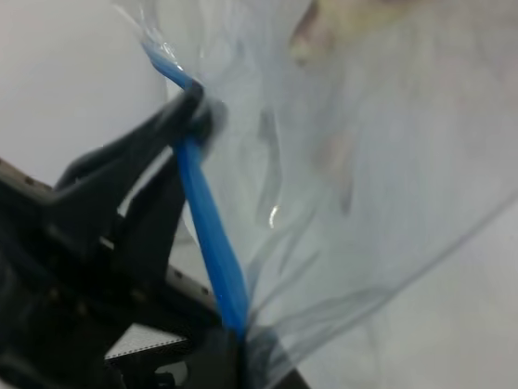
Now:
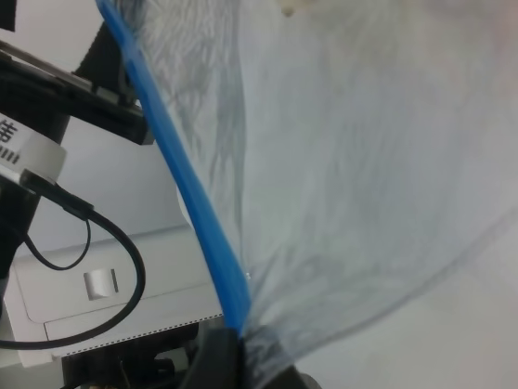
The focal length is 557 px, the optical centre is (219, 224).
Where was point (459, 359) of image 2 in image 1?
[462, 378]
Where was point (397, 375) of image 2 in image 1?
out of view
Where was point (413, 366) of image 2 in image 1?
[416, 384]
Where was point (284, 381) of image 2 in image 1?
on the gripper
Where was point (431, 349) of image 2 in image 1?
[434, 368]
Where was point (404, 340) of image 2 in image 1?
[407, 358]
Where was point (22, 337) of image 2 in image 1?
hidden
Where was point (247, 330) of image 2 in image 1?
on the gripper
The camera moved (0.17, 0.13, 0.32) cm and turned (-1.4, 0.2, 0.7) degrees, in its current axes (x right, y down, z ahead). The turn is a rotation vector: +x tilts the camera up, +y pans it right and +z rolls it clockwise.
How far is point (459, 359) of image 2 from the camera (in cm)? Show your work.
Match in image 1: (462, 378)
Lens distortion: small
Corrected for the turn = (462, 378) rotated by (1.4, -0.2, -0.7) degrees = (460, 360)
Shift in x = 460 − 459 = 1 px, too small to triangulate
Depth by eye ≈ 24.3 cm
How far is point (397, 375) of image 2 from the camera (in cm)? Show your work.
Match in image 1: out of view, so can't triangulate
Depth by eye ≈ 29.4 cm
